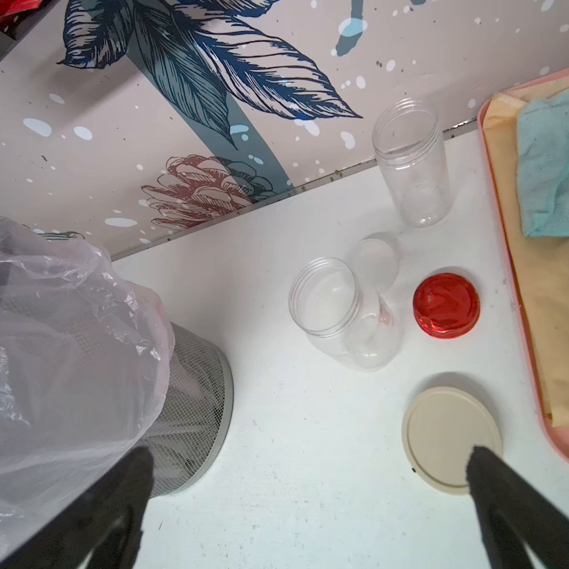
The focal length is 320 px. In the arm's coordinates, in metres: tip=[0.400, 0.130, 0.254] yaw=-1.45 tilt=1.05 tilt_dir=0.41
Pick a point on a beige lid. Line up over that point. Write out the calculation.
Beige lid: pixel (446, 433)
Going straight down, the gripper lands at: (427, 473)
Gap right in the image ≈ 0.022 m
Gap up in the image ≈ 0.030 m
Image right, in the arm's axes = (cos(yaw), sin(yaw)) = (cos(-1.45), sin(-1.45)) = (0.121, -0.993)
Image up, in the arm's axes = (-sin(yaw), cos(yaw)) = (0.993, 0.121)
Move = gap right * image right + gap up * image up = 0.022 * (0.121, -0.993) + 0.030 * (0.993, 0.121) = (0.032, -0.018) m
New position = tip + move = (0.400, 0.130) + (0.032, -0.018) = (0.432, 0.112) m
Length of the move = sqrt(0.032^2 + (-0.018)^2) = 0.037 m
Lined up to begin with (within 0.02 m)? 0.037 >= 0.02, so no
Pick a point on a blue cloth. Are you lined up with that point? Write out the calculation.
Blue cloth: pixel (564, 162)
Going straight down, the gripper lands at: (427, 473)
Gap right in the image ≈ 0.176 m
Gap up in the image ≈ 0.251 m
Image right, in the arm's axes = (cos(yaw), sin(yaw)) = (cos(-1.45), sin(-1.45)) = (0.121, -0.993)
Image up, in the arm's axes = (-sin(yaw), cos(yaw)) = (0.993, 0.121)
Move = gap right * image right + gap up * image up = 0.176 * (0.121, -0.993) + 0.251 * (0.993, 0.121) = (0.271, -0.144) m
New position = tip + move = (0.400, 0.130) + (0.271, -0.144) = (0.671, -0.014) m
Length of the move = sqrt(0.271^2 + (-0.144)^2) = 0.307 m
Lined up (within 0.02 m)? 0.307 >= 0.02, so no
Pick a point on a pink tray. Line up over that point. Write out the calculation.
Pink tray: pixel (540, 345)
Going straight down, the gripper lands at: (427, 473)
Gap right in the image ≈ 0.108 m
Gap up in the image ≈ 0.088 m
Image right, in the arm's axes = (cos(yaw), sin(yaw)) = (cos(-1.45), sin(-1.45)) = (0.121, -0.993)
Image up, in the arm's axes = (-sin(yaw), cos(yaw)) = (0.993, 0.121)
Move = gap right * image right + gap up * image up = 0.108 * (0.121, -0.993) + 0.088 * (0.993, 0.121) = (0.100, -0.097) m
New position = tip + move = (0.400, 0.130) + (0.100, -0.097) = (0.500, 0.033) m
Length of the move = sqrt(0.100^2 + (-0.097)^2) = 0.139 m
Lined up to begin with (within 0.02 m)? 0.139 >= 0.02, so no
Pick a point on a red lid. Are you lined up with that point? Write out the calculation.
Red lid: pixel (446, 305)
Going straight down, the gripper lands at: (427, 473)
Gap right in the image ≈ 0.044 m
Gap up in the image ≈ 0.139 m
Image right, in the arm's axes = (cos(yaw), sin(yaw)) = (cos(-1.45), sin(-1.45)) = (0.121, -0.993)
Image up, in the arm's axes = (-sin(yaw), cos(yaw)) = (0.993, 0.121)
Move = gap right * image right + gap up * image up = 0.044 * (0.121, -0.993) + 0.139 * (0.993, 0.121) = (0.143, -0.027) m
New position = tip + move = (0.400, 0.130) + (0.143, -0.027) = (0.543, 0.103) m
Length of the move = sqrt(0.143^2 + (-0.027)^2) = 0.146 m
Lined up (within 0.02 m)? 0.146 >= 0.02, so no
